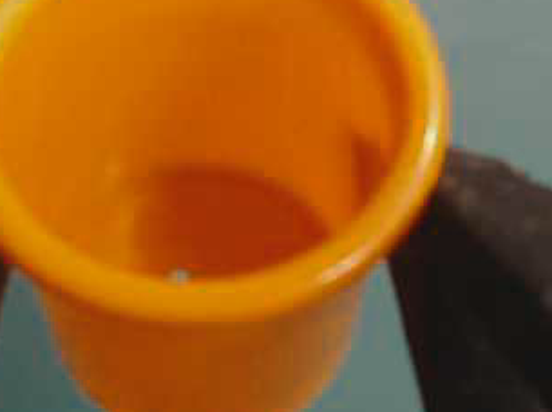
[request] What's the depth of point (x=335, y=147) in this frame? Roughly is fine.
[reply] Around 15 cm.
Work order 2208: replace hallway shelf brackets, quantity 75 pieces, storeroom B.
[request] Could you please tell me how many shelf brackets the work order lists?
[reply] 75 pieces
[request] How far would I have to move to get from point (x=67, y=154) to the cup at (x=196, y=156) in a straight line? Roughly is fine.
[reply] approx 2 cm
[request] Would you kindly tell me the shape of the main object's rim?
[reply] The rim is round, with a smooth, rolled edge.
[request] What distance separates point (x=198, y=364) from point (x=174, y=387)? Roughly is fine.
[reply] Around 1 cm, point to point.
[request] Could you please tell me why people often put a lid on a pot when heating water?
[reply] A lid keeps heat in, so the water boils sooner and less energy is wasted.
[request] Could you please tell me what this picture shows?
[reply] It is a blurry close-up looking down into an orange cup-like container, with dark gripper-like parts at the edges and a plain grey-green background.
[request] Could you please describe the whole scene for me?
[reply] A shiny orange container fills most of the view, seen from above so that its inside is visible. Dark shapes, probably gripper fingers, sit at the right and left edges. The background is a plain, muted grey-green.
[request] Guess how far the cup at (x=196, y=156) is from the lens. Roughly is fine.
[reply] It's 16 cm away.
